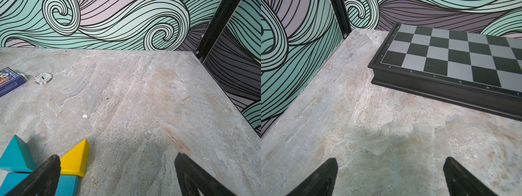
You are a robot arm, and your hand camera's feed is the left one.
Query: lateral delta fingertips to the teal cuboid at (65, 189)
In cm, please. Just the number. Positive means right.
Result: -6.0
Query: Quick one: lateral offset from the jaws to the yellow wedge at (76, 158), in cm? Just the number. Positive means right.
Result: -5.2
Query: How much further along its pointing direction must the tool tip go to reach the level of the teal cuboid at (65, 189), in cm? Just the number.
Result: 1.8
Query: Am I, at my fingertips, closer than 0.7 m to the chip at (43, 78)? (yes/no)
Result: yes
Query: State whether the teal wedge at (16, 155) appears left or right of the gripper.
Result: left
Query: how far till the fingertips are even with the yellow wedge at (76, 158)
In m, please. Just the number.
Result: 0.044
